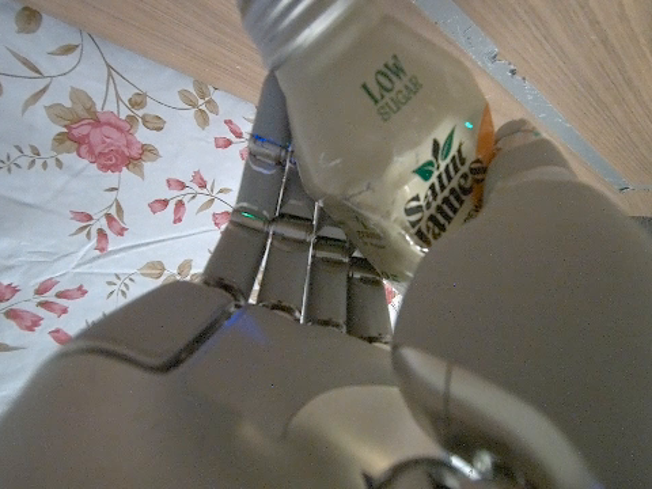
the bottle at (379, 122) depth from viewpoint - 88 millimeters.
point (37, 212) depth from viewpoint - 298 millimeters.
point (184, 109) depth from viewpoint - 343 millimeters.
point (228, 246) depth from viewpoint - 99 millimeters.
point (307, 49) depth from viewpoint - 92 millimeters.
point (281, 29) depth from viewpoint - 92 millimeters.
